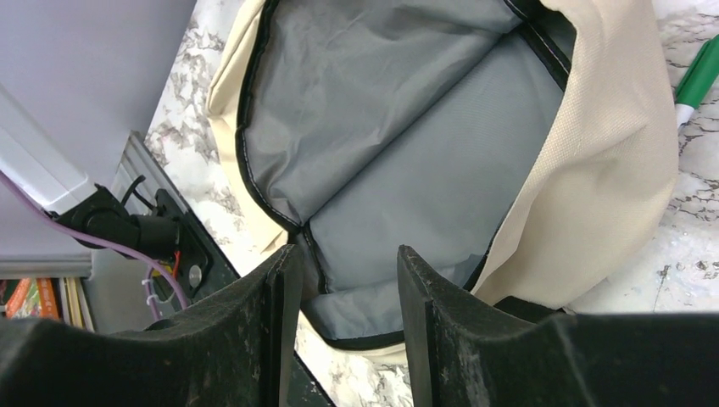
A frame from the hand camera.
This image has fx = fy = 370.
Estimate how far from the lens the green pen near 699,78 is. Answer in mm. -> 201 millimetres.
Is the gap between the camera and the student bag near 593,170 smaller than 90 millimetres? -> No.
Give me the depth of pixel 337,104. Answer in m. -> 0.32 metres.
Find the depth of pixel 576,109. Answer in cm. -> 15 centimetres.
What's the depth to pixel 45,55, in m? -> 0.56 metres.
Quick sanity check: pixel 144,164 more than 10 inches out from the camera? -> Yes.
